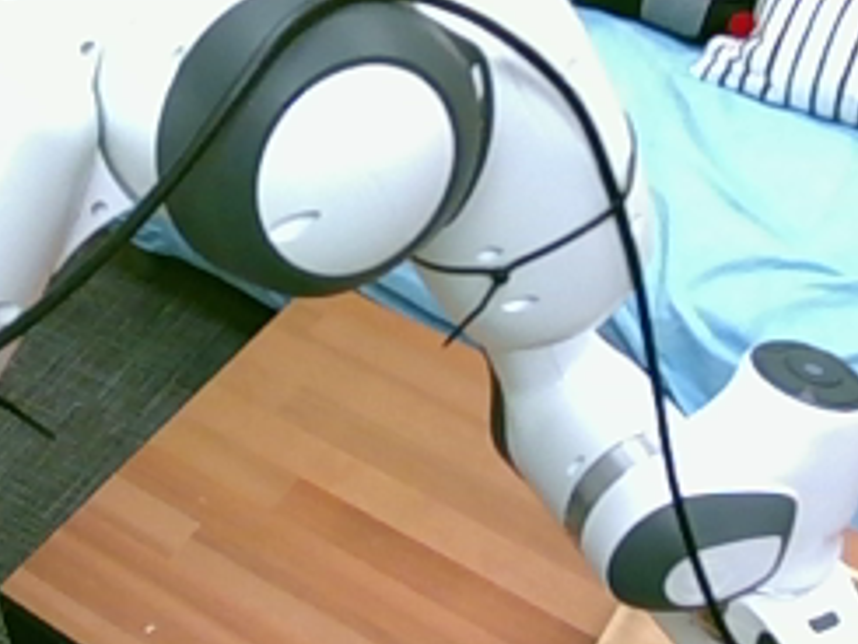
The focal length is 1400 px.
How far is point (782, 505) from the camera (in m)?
0.738
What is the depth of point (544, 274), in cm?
56.8
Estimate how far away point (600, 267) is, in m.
0.572
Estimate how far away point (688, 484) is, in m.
0.729
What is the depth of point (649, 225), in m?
0.580
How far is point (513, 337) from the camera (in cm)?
60.5
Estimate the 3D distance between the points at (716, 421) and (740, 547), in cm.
6.8
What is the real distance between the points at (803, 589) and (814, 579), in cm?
0.9
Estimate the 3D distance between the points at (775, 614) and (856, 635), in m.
0.046
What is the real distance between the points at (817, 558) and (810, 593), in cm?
2.5
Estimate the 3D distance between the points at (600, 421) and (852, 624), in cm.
19.5
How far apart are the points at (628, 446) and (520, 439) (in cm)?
7.2
